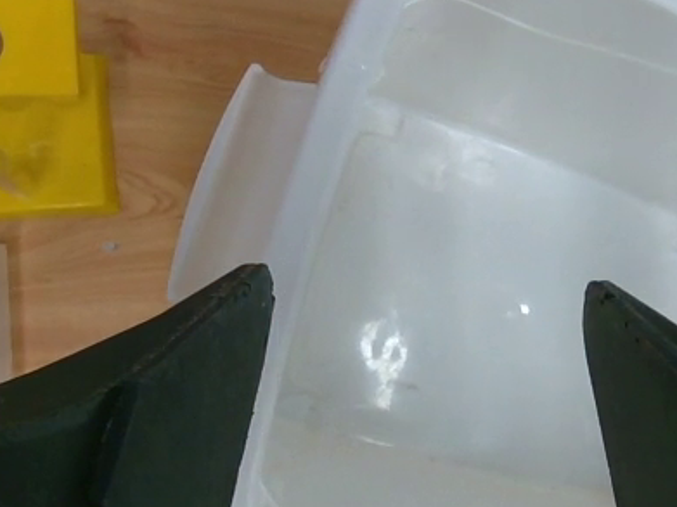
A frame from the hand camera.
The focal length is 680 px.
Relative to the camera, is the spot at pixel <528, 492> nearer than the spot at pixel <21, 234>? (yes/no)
No
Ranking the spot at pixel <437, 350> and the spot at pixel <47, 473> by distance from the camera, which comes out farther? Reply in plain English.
The spot at pixel <437, 350>.
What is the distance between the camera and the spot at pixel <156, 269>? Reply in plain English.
About 13.9 inches from the camera.
